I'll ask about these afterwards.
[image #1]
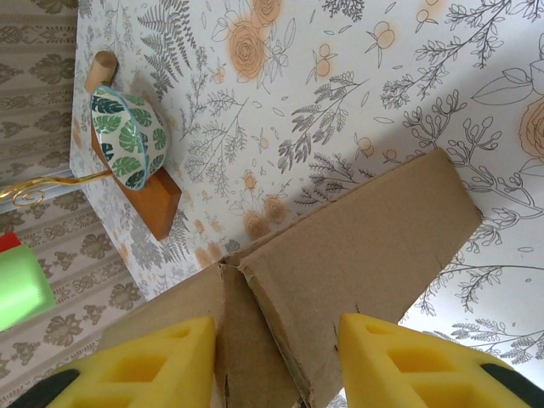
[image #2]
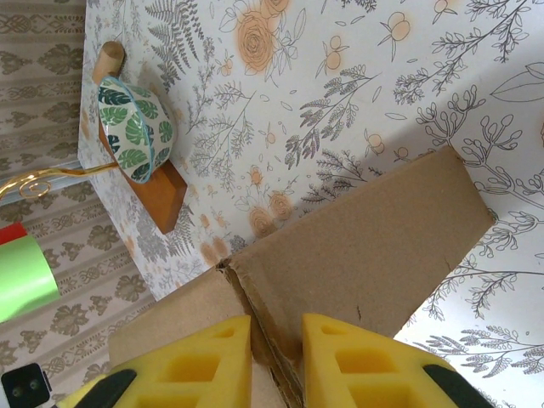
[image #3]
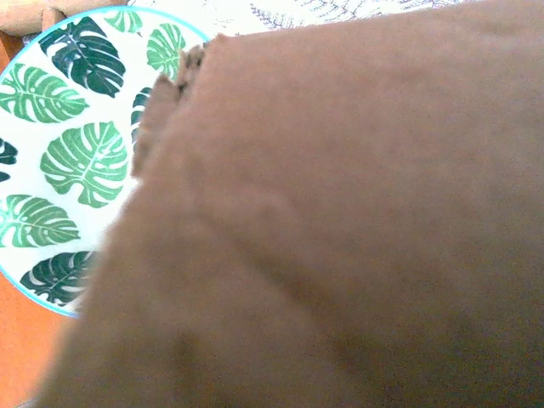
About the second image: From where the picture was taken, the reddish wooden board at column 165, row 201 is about 0.456 m away.
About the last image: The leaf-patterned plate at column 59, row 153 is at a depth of 0.161 m.
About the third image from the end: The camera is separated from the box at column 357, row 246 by 0.129 m.
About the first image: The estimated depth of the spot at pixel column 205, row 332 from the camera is 0.080 m.
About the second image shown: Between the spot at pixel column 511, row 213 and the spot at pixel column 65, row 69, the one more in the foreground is the spot at pixel column 511, row 213.
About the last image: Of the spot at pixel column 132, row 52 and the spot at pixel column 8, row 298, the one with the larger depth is the spot at pixel column 8, row 298.
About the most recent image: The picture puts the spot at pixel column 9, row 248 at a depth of 0.135 m.
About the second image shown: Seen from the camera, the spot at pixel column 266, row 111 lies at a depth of 0.283 m.
